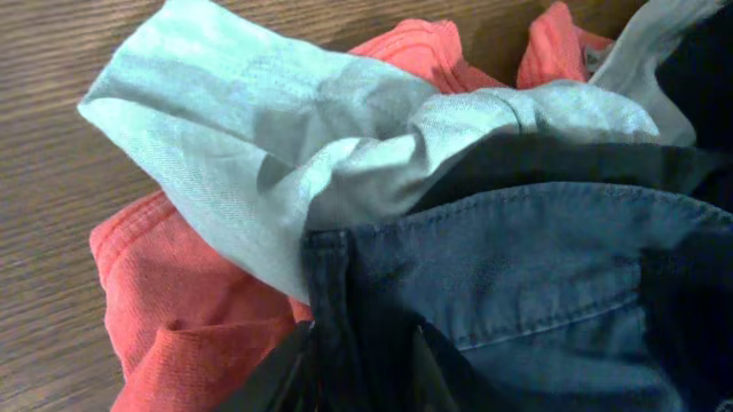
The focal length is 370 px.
the dark navy denim-like garment at <512, 267> distance along gripper axis = 2.0 cm
in-hand camera vertical offset from the gripper's centerline to the dark navy denim-like garment at <512, 267> = up by 0.9 cm
tool-frame up/down offset to the light grey-blue garment at <291, 137> = up by 4.0 cm
Up/down (gripper camera) from the gripper's centerline to the cloth at <649, 39> = up
